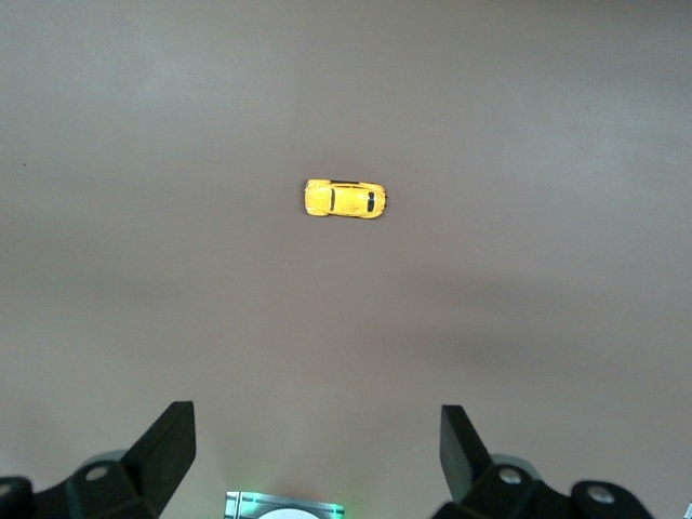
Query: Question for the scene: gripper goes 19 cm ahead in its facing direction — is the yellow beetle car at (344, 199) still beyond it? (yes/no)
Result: yes
